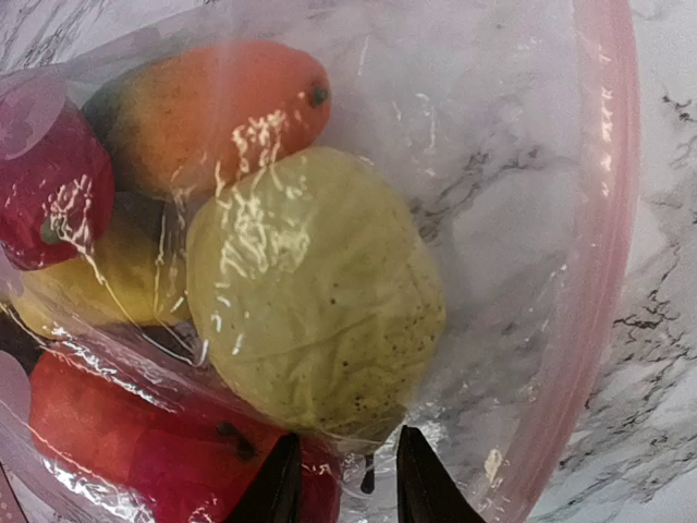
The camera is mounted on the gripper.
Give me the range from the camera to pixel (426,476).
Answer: 6.8 cm
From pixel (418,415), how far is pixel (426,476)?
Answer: 6.5 cm
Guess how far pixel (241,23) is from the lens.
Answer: 15.1 cm
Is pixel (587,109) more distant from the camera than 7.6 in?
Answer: no
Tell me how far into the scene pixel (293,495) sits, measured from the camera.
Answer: 7.8 cm
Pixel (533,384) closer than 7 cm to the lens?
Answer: no
